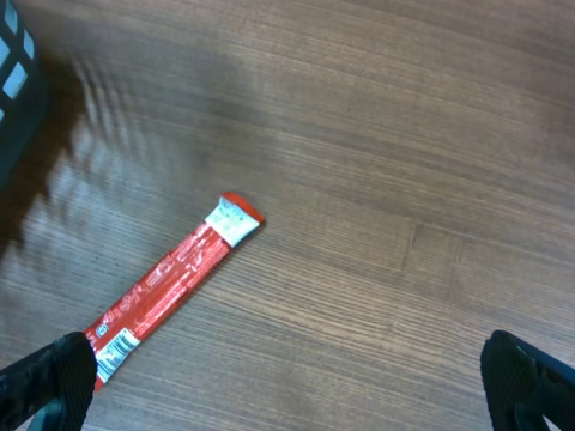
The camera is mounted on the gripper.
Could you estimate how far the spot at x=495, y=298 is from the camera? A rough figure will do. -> 28 cm
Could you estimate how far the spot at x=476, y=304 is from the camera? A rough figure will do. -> 27 cm
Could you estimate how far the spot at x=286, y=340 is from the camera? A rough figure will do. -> 26 cm
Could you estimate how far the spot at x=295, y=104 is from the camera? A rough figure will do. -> 31 cm
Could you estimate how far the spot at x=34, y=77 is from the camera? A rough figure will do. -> 26 cm
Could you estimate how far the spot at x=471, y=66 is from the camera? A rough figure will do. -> 33 cm
